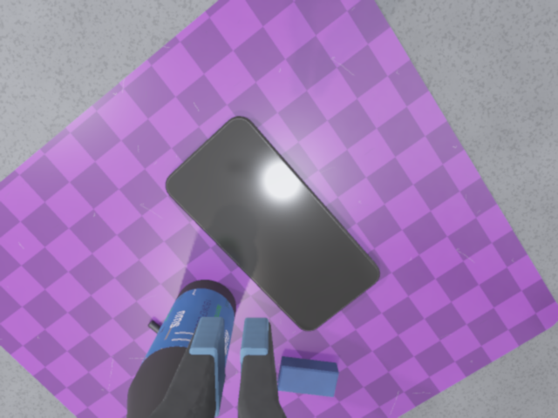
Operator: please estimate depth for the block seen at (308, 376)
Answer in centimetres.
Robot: 27.8 cm
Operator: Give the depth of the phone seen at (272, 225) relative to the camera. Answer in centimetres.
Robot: 25.4 cm
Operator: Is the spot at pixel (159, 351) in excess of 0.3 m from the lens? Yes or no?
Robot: no
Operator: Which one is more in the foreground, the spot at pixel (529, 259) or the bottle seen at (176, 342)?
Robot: the bottle seen at (176, 342)
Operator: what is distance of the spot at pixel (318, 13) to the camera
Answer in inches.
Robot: 9.0 in
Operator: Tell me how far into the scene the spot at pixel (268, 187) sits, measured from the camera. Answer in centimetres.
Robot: 24.7 cm
